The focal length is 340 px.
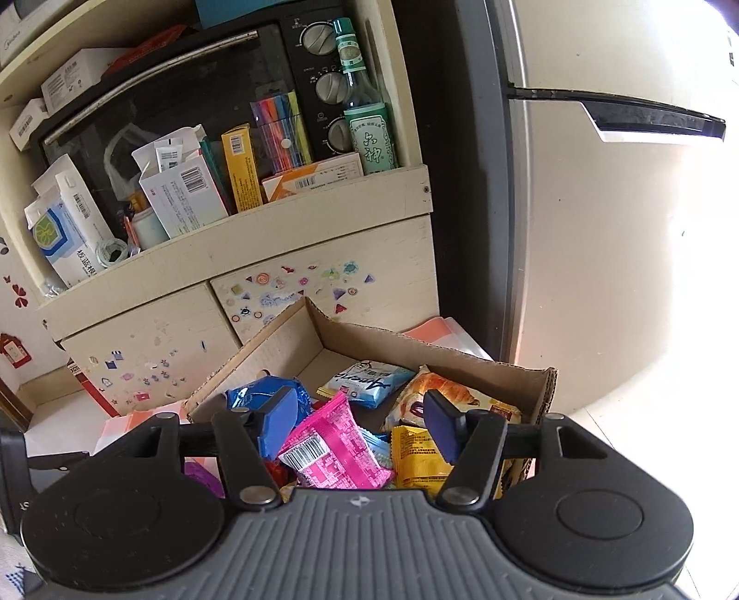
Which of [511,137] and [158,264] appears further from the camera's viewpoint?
[158,264]

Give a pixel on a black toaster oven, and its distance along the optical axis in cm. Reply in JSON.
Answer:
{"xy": [185, 93], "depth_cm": 31.0}

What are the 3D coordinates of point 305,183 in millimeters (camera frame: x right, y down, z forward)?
(-59, -147, 358)

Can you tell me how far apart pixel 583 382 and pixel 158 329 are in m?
0.652

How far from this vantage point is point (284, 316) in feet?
1.259

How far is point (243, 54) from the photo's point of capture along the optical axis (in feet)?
0.978

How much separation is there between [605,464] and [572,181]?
0.312m

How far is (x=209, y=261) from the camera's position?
13.78 inches

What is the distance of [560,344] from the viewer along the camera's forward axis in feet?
1.338

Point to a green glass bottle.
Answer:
(365, 102)

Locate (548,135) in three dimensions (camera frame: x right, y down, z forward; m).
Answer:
(0.169, -0.160, 0.242)

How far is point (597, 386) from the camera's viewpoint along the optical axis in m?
0.522

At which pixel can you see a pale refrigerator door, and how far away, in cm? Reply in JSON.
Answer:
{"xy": [601, 231], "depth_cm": 31.0}

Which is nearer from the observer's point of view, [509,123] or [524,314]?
[509,123]

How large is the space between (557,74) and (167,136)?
36.2cm

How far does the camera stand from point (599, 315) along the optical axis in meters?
0.393

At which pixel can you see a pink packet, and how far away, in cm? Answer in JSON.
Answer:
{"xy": [333, 448], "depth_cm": 22.5}

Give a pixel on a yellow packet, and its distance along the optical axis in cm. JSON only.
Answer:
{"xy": [416, 457], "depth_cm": 23.4}

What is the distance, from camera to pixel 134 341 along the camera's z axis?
379 millimetres

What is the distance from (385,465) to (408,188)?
277 millimetres

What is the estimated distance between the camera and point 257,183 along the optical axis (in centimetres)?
34.6

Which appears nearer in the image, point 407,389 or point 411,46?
point 407,389
